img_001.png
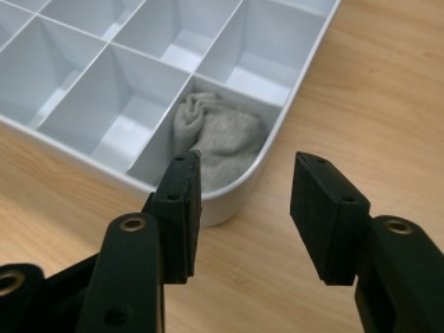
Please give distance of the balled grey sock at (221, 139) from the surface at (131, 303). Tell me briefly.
~14.1 cm
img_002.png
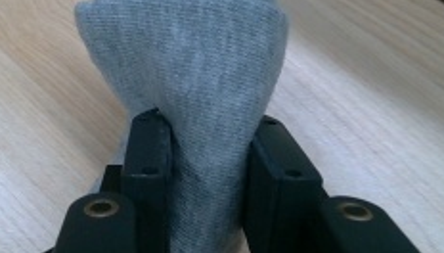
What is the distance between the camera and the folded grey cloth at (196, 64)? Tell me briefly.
8.5 cm from the camera.
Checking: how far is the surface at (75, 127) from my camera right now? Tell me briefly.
Somewhere near 13.2 cm.
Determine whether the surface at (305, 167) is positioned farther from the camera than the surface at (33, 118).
No
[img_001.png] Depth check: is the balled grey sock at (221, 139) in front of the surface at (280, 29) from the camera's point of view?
Yes
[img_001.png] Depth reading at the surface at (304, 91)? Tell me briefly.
Close to 24.4 cm.
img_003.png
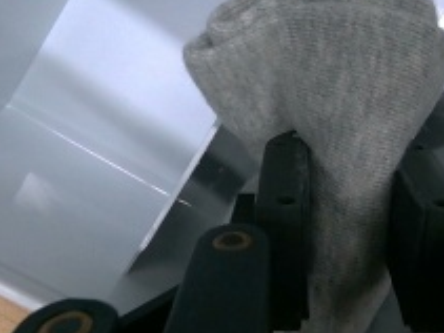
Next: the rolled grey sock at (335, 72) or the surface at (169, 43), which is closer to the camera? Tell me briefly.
I'd say the rolled grey sock at (335, 72).
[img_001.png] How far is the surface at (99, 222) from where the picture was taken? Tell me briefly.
Roughly 20.3 cm.
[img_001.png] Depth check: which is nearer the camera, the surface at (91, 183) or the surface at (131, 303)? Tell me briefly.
The surface at (131, 303) sits closer.
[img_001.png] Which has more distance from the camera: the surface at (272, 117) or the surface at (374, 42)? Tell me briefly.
It's the surface at (374, 42).
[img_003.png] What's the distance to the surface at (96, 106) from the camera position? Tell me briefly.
15.9 cm.
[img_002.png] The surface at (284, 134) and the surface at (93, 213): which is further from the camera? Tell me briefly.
The farther one is the surface at (284, 134).
